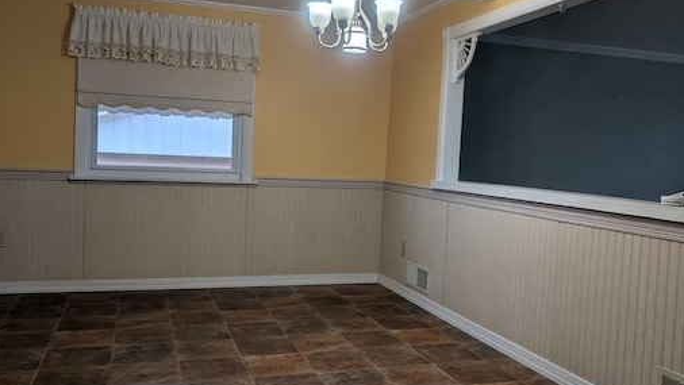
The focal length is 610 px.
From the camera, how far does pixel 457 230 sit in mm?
4265

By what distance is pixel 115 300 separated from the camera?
456 cm

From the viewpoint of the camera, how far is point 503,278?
3.77 m

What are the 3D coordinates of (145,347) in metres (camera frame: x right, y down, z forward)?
(-1.15, 0.91, 3.55)

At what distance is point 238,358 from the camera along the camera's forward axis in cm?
343

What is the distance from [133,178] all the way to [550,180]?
3.67m

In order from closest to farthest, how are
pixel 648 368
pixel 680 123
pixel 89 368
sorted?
pixel 648 368 < pixel 89 368 < pixel 680 123

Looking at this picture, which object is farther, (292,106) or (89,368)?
(292,106)

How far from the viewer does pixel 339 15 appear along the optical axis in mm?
2847

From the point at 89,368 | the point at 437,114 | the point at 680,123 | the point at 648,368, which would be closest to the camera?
the point at 648,368

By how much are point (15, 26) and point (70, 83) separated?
0.55 m

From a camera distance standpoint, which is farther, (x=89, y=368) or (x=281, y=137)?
(x=281, y=137)

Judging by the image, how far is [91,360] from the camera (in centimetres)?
332

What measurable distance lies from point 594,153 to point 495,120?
3.51ft

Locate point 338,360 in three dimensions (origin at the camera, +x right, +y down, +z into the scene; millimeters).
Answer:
(-19, 957, 3466)

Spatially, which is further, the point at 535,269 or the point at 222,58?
the point at 222,58

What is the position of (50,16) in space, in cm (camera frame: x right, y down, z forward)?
(-221, -133, 461)

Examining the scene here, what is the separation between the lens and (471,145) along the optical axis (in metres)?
5.47

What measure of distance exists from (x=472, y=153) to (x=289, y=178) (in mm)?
1656

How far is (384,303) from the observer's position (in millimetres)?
4825

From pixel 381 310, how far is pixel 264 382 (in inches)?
65.9

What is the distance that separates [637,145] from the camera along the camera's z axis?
591cm

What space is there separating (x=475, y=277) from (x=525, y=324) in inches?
22.5
